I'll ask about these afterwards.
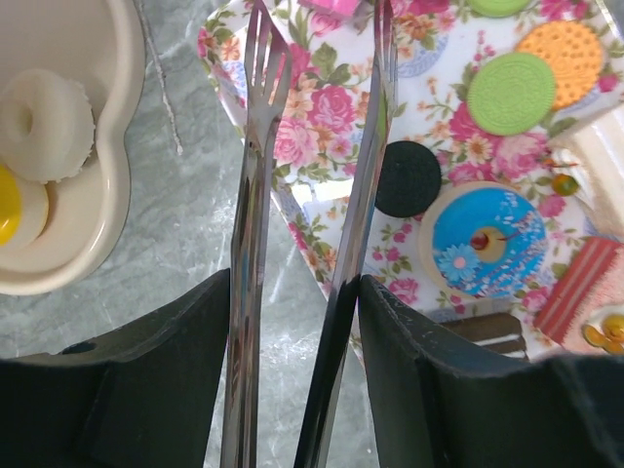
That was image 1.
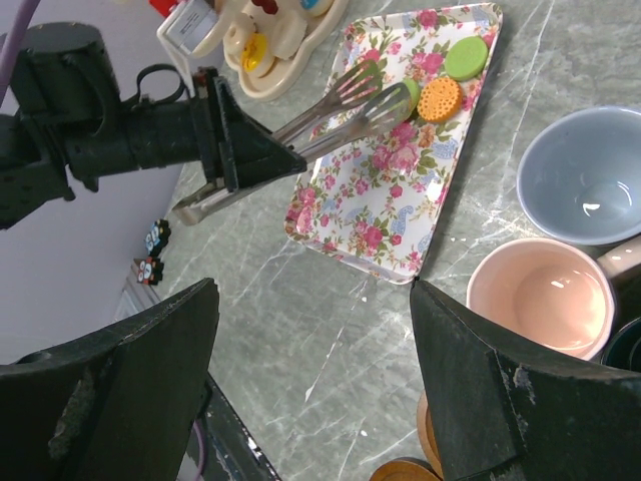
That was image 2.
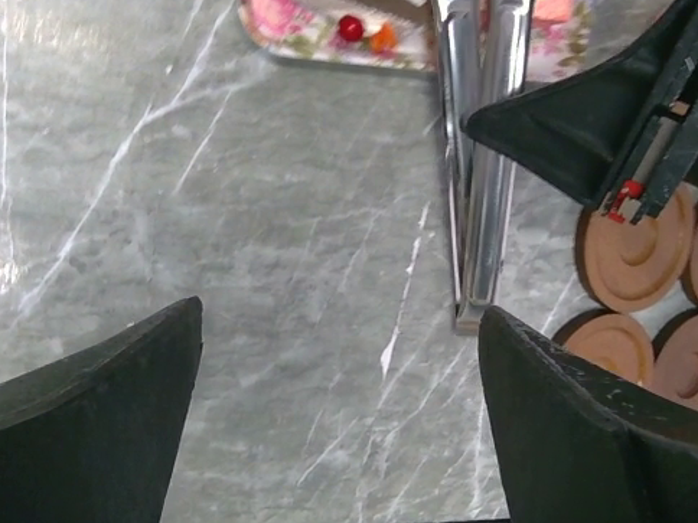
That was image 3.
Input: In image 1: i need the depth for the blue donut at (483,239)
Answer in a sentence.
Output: In camera coordinates, the blue donut at (483,239) has a depth of 20.8 cm.
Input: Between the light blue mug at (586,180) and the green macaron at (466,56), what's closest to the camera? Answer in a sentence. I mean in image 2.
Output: Between the light blue mug at (586,180) and the green macaron at (466,56), the one that comes first in depth is the light blue mug.
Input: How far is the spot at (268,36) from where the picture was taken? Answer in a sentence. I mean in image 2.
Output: The camera sees the spot at (268,36) at a depth of 60.7 cm.
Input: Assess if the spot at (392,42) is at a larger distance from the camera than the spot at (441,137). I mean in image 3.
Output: nope
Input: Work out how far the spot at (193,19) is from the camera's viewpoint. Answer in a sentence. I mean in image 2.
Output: In camera coordinates, the spot at (193,19) has a depth of 30.1 cm.
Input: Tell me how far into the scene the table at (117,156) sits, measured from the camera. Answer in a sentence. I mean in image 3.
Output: Looking through the camera, the table at (117,156) is about 26.4 cm away.
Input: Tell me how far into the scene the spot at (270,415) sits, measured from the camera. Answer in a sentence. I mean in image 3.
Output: The estimated depth of the spot at (270,415) from the camera is 32.4 cm.
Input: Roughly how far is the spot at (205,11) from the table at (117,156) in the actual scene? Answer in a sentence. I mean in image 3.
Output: Going straight from the spot at (205,11) to the table at (117,156) covers 8.0 cm.
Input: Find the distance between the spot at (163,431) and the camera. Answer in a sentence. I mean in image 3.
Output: The estimated depth of the spot at (163,431) from the camera is 12.4 cm.
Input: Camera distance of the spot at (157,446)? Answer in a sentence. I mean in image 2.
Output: Measured from the camera, the spot at (157,446) is 9.6 cm away.
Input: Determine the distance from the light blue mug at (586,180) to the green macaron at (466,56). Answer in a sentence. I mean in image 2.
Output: Measured point to point, the light blue mug at (586,180) and the green macaron at (466,56) are 18.8 cm apart.
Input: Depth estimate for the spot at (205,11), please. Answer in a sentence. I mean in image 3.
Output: The camera's distance to the spot at (205,11) comes out to 26.6 cm.
